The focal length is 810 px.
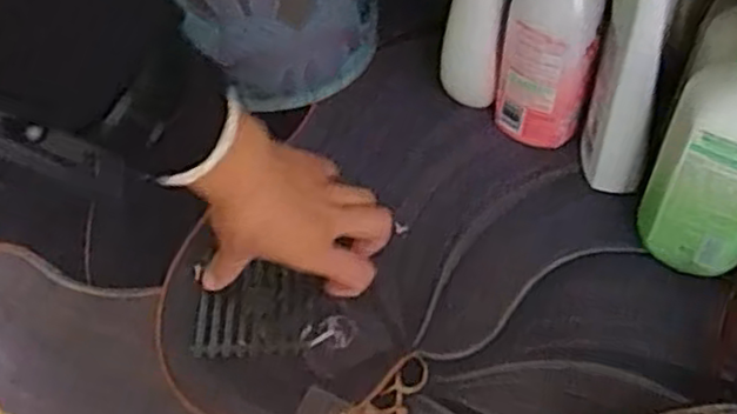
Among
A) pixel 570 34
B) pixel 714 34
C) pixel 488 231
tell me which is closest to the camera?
pixel 714 34

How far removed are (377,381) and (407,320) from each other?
0.164 ft

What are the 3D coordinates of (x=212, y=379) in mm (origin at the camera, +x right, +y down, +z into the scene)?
(-102, 112, 533)

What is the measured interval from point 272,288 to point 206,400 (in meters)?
0.085

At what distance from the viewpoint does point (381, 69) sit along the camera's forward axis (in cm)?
70.2

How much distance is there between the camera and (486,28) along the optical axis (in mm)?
608

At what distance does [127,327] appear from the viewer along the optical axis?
0.555 metres

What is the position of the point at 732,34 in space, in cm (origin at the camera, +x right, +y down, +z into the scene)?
(21.6, -10.2, 47.2)

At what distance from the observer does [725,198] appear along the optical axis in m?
0.488

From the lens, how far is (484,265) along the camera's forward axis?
58.4 centimetres

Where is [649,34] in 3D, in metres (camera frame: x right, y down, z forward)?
(0.181, -0.111, 0.515)

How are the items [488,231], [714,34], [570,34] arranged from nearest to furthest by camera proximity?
[714,34]
[570,34]
[488,231]

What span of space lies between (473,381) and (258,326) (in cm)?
14.8

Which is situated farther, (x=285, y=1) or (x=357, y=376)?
(x=285, y=1)

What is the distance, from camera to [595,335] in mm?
545

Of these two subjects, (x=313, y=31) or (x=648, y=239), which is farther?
(x=313, y=31)

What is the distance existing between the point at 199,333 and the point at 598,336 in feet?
0.883

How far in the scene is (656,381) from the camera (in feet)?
1.700

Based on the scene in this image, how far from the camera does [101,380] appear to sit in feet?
1.757

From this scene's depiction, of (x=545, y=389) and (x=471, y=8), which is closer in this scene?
(x=545, y=389)

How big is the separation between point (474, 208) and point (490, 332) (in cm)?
10.4

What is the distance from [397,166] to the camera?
0.642 meters

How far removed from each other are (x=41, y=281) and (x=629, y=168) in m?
0.433
